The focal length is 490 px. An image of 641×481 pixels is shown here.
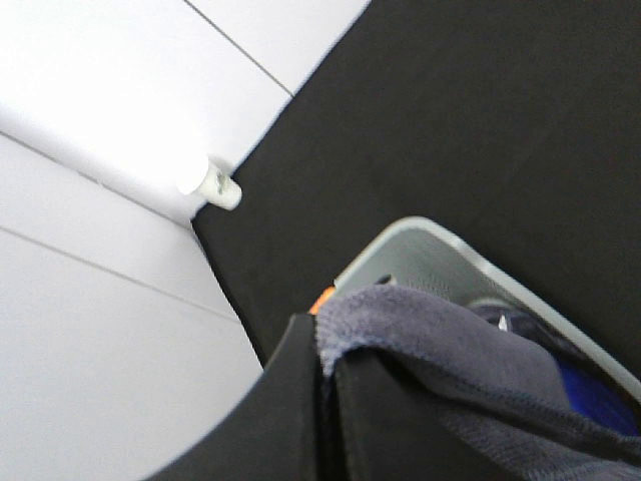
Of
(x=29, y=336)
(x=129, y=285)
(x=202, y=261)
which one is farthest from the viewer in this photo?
(x=202, y=261)

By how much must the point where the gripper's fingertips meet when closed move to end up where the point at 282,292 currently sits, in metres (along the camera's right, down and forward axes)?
(-0.063, 0.097, 0.748)

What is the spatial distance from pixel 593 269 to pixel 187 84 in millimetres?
816

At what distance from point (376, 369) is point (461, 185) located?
0.657 meters

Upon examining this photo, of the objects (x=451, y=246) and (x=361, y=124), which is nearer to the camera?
(x=451, y=246)

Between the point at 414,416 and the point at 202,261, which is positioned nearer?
the point at 414,416

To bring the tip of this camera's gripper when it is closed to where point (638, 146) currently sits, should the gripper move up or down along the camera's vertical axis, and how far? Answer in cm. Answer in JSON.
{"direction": "up", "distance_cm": 11.4}

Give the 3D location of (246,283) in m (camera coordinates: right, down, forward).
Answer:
(-0.138, 0.123, 0.949)

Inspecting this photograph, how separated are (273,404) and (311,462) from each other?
17 millimetres

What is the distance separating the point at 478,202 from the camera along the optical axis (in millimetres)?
682

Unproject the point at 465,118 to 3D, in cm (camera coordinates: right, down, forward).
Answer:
(22.5, -15.3, 76.2)

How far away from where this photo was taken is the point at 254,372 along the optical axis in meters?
0.783

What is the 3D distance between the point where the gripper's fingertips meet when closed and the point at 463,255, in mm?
363

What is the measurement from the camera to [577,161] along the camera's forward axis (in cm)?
61.4

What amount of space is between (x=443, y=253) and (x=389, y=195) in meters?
0.298

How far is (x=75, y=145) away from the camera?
3.312 feet

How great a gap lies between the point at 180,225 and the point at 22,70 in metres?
0.422

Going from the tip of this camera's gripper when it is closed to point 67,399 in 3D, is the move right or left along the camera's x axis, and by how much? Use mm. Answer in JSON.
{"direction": "left", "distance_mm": 241}

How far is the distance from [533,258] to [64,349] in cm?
54.2

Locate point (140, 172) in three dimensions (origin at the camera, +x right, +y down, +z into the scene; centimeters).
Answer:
(-39.0, -10.1, 108.8)

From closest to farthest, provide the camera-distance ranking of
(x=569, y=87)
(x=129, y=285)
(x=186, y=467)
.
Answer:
1. (x=186, y=467)
2. (x=569, y=87)
3. (x=129, y=285)

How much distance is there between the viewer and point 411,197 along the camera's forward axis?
0.765 meters

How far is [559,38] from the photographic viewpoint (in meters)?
0.711

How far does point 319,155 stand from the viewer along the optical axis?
964 mm

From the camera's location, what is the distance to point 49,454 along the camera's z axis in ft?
1.371

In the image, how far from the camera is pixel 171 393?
0.595m
